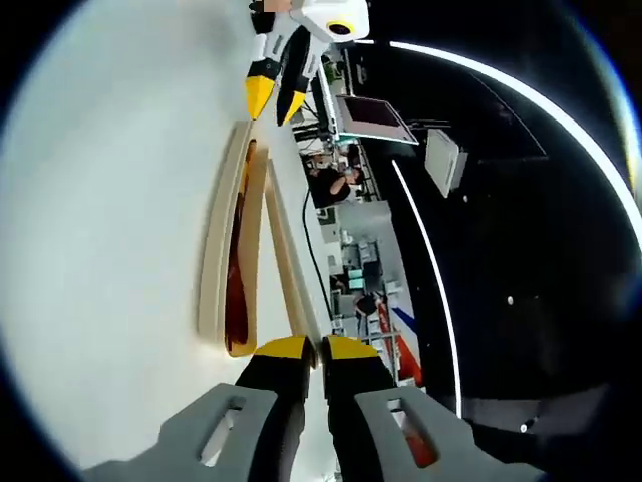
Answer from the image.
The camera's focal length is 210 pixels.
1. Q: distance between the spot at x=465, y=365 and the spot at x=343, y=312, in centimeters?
272.7 cm
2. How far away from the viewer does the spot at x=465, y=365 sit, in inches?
97.8 in
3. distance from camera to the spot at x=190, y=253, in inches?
5.0 in
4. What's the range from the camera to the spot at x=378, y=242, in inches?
203.5 in
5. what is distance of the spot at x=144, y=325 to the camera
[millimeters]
75 mm
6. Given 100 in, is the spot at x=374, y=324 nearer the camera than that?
no
